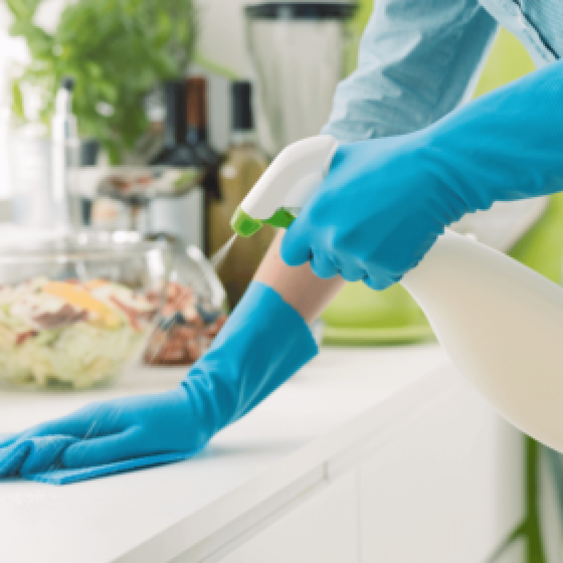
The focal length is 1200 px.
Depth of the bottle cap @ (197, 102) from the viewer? Its depth is about 1.55 meters.
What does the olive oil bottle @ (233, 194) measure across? Best guess: 0.09 meters.
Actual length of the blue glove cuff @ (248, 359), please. That's around 0.15 meters.
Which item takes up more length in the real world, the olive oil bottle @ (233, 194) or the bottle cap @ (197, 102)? The olive oil bottle, by longest dimension.
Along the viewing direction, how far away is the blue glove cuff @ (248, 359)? Estimated at 1.08 meters.
